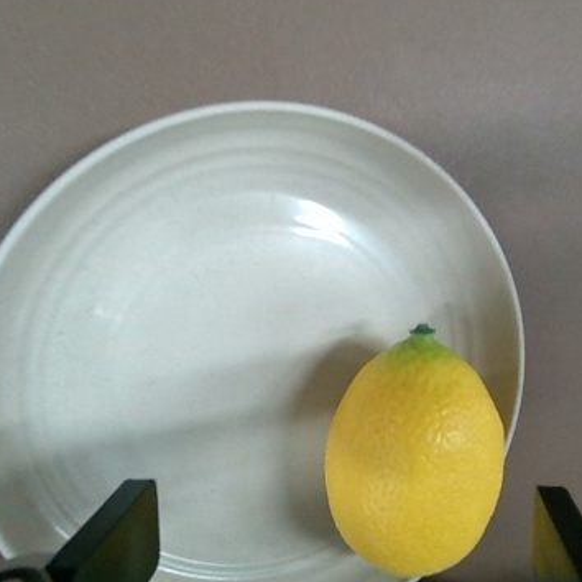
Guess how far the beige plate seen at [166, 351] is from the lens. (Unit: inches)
8.9 inches from the camera.
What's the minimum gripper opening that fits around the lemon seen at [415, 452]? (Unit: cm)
roughly 6.7 centimeters
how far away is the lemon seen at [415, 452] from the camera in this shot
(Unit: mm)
I'd estimate 203 millimeters.
